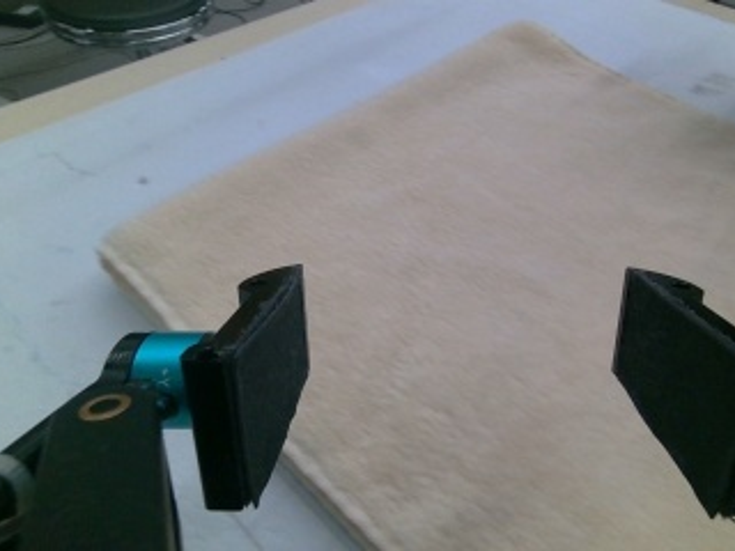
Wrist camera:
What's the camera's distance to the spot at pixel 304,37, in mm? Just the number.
424
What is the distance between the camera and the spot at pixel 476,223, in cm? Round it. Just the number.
27
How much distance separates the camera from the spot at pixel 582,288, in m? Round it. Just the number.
0.24
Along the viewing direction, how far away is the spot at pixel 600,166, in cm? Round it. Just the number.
30
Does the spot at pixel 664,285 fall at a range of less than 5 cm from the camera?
No
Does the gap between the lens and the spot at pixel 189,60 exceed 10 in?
Yes
